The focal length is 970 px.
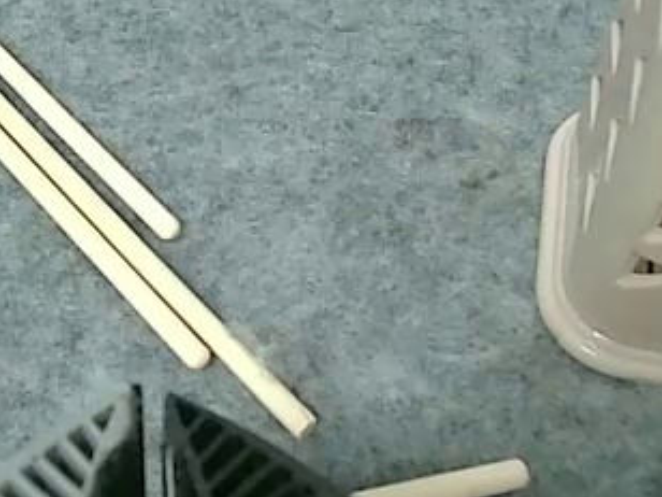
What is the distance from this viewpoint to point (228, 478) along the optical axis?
10.9cm

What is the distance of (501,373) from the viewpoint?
0.643 ft

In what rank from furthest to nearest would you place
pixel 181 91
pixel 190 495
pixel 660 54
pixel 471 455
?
pixel 181 91 > pixel 471 455 > pixel 660 54 > pixel 190 495

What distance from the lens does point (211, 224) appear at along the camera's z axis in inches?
8.38

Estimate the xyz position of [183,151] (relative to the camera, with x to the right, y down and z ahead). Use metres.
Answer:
(-0.034, -0.023, 0.224)

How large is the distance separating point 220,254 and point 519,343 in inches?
2.54

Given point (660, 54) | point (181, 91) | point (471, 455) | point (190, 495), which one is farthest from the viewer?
point (181, 91)

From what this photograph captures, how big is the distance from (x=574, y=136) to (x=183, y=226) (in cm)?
8.8

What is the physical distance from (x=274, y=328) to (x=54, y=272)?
0.049m

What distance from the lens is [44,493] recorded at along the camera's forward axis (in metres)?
0.104

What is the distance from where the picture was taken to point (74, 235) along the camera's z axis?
0.207 meters

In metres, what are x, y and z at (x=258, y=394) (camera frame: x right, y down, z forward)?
(-0.014, 0.028, 0.187)

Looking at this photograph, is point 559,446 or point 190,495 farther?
point 559,446

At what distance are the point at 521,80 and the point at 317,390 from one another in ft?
0.312

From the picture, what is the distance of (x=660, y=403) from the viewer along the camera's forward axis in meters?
0.192

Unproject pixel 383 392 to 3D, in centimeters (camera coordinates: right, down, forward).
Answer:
(1.0, 2.8, 19.3)

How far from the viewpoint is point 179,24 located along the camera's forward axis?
0.809ft

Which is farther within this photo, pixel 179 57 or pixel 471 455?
pixel 179 57

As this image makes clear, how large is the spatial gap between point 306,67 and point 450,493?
0.362 feet

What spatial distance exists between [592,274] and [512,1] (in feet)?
0.321

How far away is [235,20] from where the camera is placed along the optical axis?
247 mm

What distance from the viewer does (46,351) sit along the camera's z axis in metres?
0.194

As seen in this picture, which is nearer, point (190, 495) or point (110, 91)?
point (190, 495)
